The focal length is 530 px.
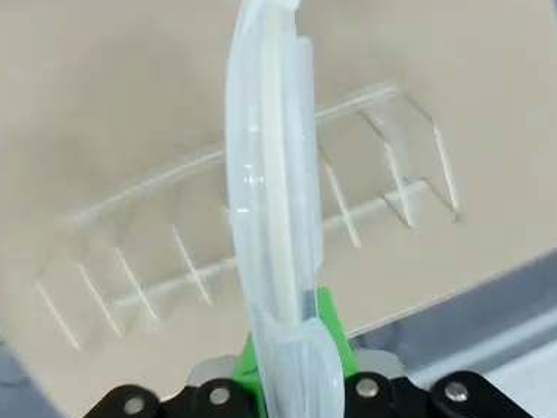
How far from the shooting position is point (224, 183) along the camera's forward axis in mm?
437

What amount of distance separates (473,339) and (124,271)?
1409mm

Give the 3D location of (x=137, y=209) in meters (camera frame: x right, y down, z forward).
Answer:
(-0.119, 0.001, 0.443)

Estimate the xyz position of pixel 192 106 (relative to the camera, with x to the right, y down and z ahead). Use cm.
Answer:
(-6.8, -8.0, 41.3)

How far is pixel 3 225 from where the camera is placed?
1.451 ft

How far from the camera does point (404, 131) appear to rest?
0.428m

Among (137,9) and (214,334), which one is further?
(214,334)

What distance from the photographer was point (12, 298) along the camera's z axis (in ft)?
1.542

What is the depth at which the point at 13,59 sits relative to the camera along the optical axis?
38.9 cm

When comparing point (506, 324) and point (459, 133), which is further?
point (506, 324)

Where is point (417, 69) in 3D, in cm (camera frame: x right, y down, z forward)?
(11.0, -11.2, 41.0)

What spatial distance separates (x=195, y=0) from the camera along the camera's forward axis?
382 mm

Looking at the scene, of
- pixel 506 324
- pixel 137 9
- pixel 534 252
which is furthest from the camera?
pixel 506 324

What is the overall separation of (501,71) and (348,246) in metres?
0.201

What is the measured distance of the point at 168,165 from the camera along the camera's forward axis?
1.410ft

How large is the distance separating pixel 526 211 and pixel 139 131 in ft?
1.147

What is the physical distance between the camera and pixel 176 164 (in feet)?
1.408

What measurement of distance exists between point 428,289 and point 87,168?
32.2cm

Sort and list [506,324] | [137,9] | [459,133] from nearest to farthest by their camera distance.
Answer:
[137,9]
[459,133]
[506,324]

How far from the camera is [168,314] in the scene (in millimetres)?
481

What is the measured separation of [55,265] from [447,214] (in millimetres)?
354

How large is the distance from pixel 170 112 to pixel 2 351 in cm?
147.5

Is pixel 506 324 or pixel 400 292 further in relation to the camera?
pixel 506 324
